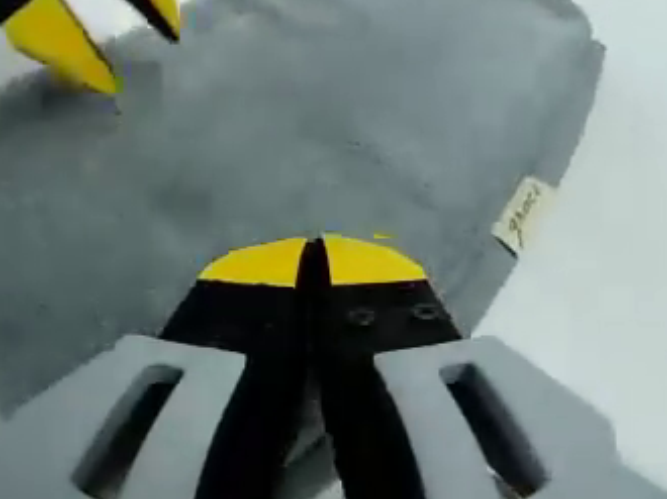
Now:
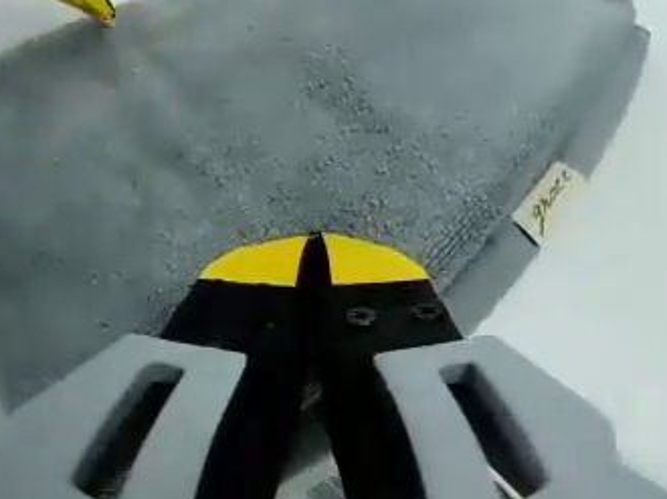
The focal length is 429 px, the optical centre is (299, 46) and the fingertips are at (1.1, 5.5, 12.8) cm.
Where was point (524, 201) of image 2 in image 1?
[500, 214]
